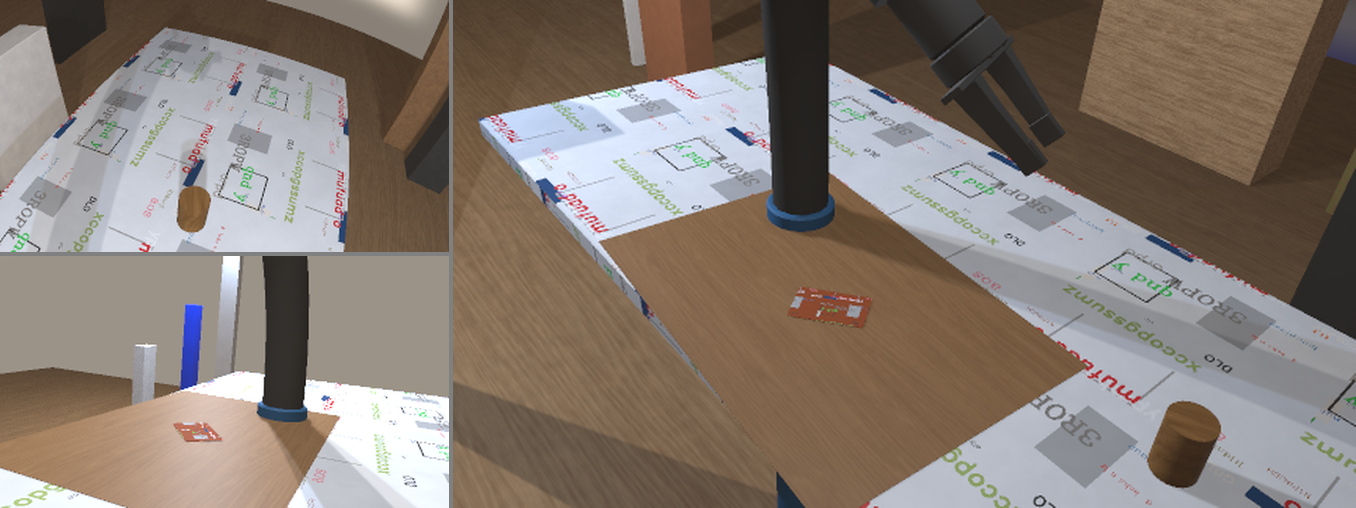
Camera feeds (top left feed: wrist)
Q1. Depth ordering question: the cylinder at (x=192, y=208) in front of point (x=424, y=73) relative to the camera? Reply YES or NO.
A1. YES

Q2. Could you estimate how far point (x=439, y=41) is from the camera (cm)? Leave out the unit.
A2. 153.8

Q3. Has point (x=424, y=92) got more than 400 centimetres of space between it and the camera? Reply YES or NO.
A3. NO

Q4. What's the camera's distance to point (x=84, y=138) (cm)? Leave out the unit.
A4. 55.2

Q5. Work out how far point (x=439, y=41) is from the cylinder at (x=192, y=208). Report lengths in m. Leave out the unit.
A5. 1.948

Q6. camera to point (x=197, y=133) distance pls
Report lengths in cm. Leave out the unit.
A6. 61.0

